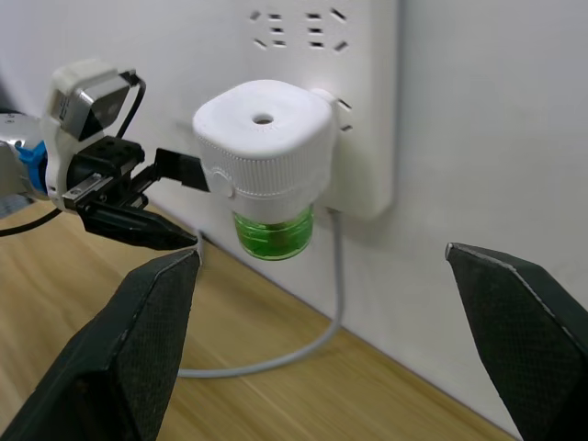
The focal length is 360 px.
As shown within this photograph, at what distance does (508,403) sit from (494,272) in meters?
0.028

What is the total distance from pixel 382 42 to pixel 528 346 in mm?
150

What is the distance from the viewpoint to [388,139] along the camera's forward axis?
0.669ft

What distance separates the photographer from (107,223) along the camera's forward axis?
0.794 feet

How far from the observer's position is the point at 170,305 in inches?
3.22

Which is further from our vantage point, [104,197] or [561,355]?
[104,197]

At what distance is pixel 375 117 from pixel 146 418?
17.0cm

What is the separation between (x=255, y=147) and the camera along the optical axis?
145mm

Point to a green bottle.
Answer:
(272, 232)

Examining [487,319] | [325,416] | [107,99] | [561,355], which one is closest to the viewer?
[561,355]

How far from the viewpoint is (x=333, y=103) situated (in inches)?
7.62

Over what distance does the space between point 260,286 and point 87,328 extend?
394mm

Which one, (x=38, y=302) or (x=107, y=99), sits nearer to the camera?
(x=107, y=99)

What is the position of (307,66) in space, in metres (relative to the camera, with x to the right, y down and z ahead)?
(0.006, -0.084, 0.190)

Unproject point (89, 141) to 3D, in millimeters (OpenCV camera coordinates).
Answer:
(-145, -58, 248)

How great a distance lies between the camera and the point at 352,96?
187 millimetres

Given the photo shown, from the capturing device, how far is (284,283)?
426 millimetres

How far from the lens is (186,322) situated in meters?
0.094
